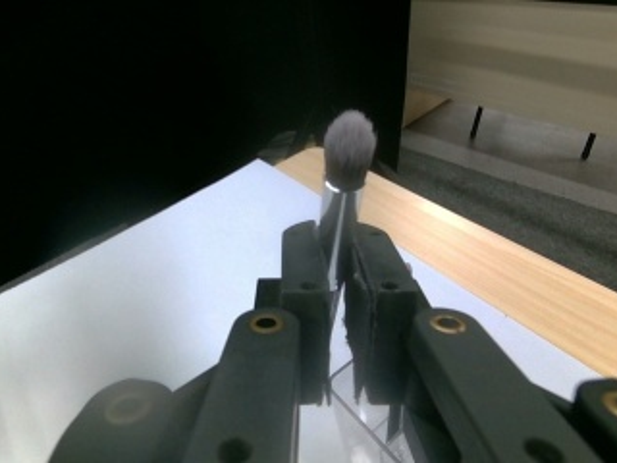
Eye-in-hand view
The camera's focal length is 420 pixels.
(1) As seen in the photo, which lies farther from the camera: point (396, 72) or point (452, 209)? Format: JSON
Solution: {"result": "point (452, 209)"}
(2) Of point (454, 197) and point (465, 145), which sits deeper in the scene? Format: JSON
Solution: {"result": "point (465, 145)"}
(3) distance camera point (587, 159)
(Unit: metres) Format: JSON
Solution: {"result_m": 1.58}
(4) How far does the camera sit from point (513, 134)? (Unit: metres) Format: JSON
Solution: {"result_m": 1.78}
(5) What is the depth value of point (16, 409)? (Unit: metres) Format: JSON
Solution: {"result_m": 0.35}
